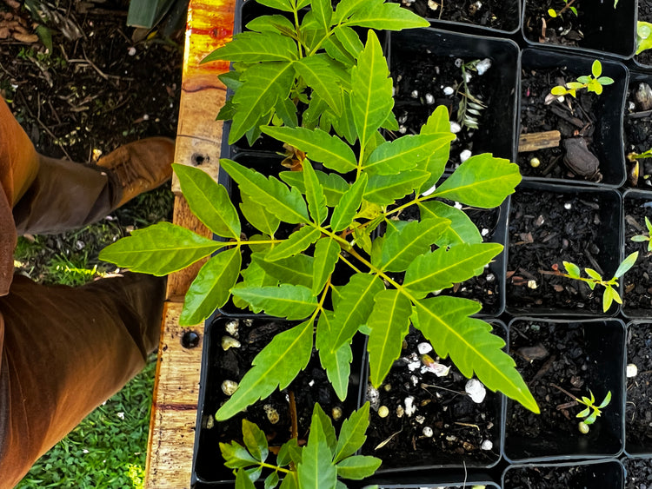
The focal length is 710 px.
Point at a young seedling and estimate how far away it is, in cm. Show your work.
Position in the image: (600, 280)
Edge pixels: (553, 274), (623, 274)
Span in the image = 623 - 553 = 70 px
Actual span ≈ 4.2 cm
Distance = focal length × actual span / span in the image = 710 × 4.2 / 70 = 42.6 cm
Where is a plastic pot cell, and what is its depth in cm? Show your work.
Position in the image: (262, 409)
Edge pixels: (198, 419), (360, 346)
Span in the image = √((360 - 198)² + (419 - 346)²) = 178 px
Actual span ≈ 10.7 cm
Distance = focal length × actual span / span in the image = 710 × 10.7 / 178 = 42.7 cm
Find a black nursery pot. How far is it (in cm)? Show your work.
Position in the image: (433, 413)
Edge pixels: (362, 389), (499, 445)
Span in the image = √((499 - 362)² + (445 - 389)²) = 148 px
Actual span ≈ 9.3 cm
Distance = focal length × actual span / span in the image = 710 × 9.3 / 148 = 44.6 cm
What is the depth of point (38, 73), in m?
0.59
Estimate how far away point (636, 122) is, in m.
0.48
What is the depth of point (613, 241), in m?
0.45
